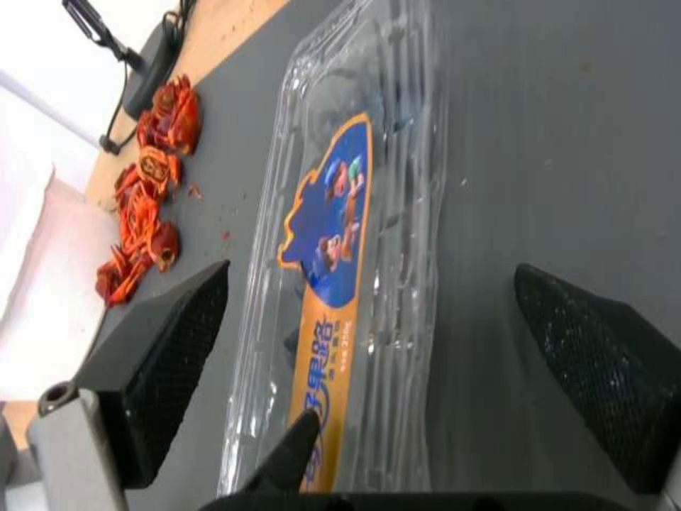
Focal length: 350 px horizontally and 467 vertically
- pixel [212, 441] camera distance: 21.8 centimeters
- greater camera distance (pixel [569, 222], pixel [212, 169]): pixel [212, 169]
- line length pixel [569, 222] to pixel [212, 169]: 30.6 centimeters
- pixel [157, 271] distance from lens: 35.0 centimeters
